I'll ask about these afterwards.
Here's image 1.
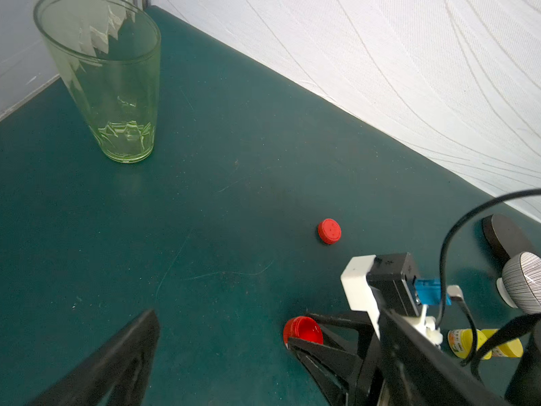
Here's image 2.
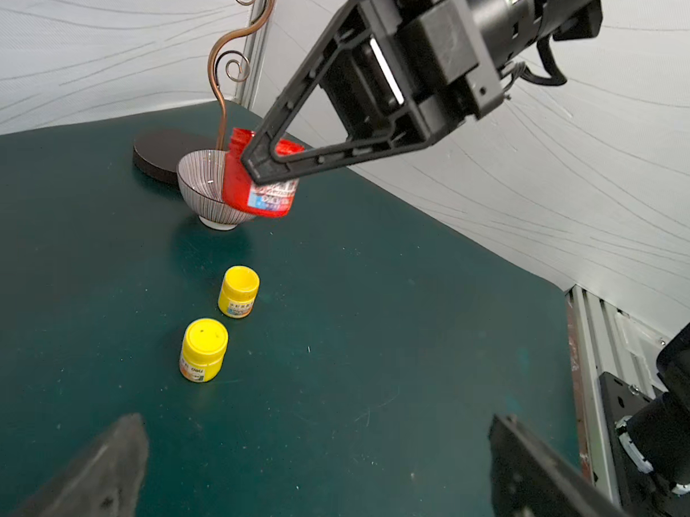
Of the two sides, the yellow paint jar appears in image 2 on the left.
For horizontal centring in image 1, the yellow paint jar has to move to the left.
